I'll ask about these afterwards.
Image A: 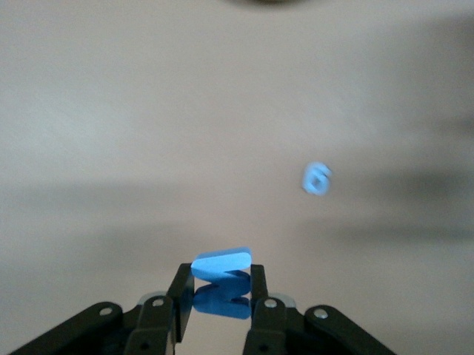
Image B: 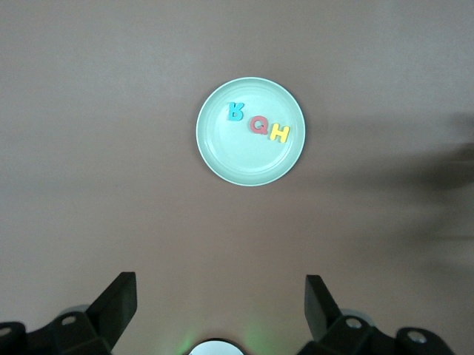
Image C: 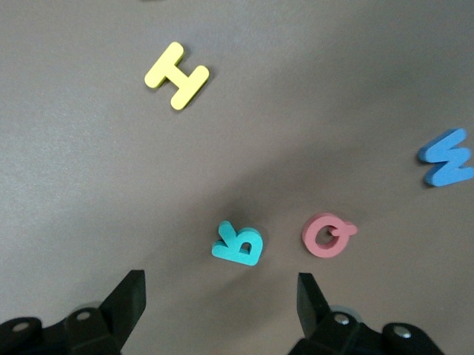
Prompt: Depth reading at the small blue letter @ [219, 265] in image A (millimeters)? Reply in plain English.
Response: 138 mm from the camera.

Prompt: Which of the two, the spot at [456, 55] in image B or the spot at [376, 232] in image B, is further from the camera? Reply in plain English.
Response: It would be the spot at [376, 232] in image B.

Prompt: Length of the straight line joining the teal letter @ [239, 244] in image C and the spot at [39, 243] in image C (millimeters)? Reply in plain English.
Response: About 140 mm.

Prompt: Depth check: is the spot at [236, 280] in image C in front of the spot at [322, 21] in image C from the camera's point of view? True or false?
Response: false

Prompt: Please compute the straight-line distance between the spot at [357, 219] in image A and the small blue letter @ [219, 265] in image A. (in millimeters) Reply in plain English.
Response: Somewhere around 245 mm.

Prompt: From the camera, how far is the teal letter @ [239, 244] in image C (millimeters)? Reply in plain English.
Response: The camera is 203 mm from the teal letter @ [239, 244] in image C.

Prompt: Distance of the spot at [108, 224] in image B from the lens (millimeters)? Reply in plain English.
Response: Approximately 621 mm.

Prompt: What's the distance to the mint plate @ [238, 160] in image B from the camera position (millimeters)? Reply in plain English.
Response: Its depth is about 562 mm.

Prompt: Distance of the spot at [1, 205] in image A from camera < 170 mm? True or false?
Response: false

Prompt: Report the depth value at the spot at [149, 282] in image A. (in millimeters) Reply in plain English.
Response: 346 mm or so.

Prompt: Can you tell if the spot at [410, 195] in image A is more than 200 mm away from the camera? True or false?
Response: true

